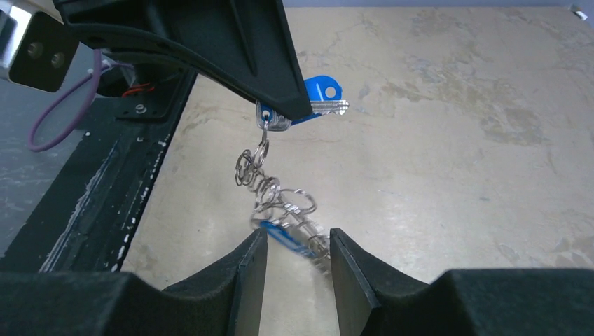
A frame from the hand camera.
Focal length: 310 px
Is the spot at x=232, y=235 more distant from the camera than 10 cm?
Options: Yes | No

Yes

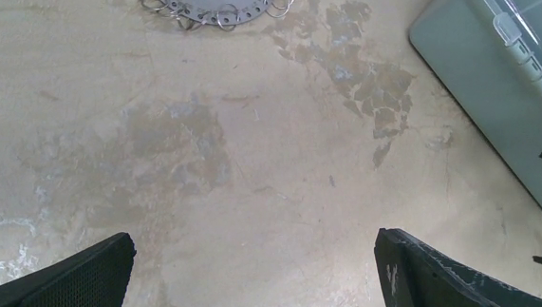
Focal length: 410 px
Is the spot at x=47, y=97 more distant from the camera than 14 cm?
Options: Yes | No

Yes

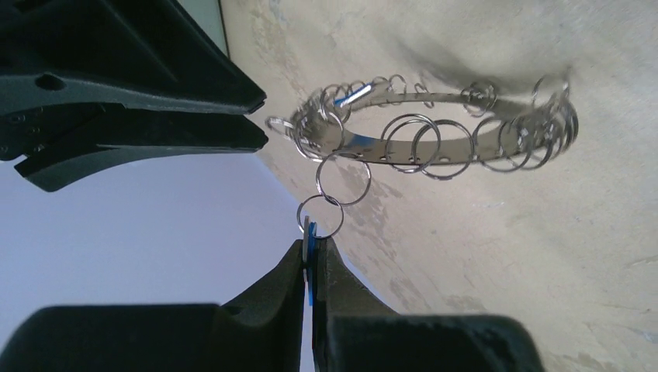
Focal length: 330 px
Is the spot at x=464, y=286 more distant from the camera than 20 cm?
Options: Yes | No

Yes

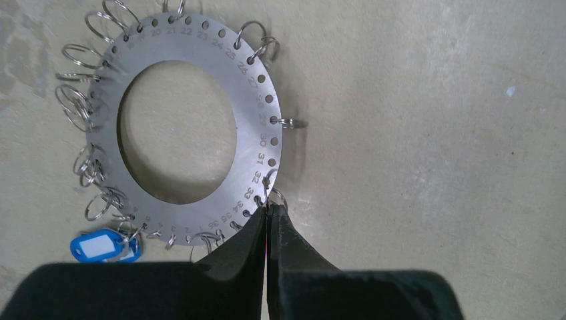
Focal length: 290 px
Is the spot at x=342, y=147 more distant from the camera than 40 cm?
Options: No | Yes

No

